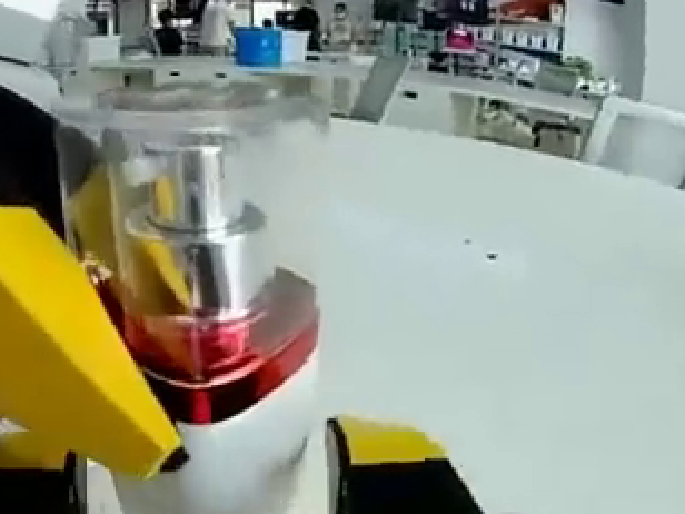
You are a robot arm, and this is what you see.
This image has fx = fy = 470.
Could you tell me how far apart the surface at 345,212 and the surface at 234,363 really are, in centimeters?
Just about 42.6 centimeters.

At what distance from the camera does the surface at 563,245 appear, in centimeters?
The camera is 45.7 centimeters from the surface at 563,245.

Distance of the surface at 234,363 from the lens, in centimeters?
About 7.1 centimeters.

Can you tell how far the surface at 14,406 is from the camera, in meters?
Roughly 0.057 meters from the viewpoint.

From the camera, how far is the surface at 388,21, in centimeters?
Around 509.6 centimeters.

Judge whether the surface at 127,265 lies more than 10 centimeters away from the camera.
No

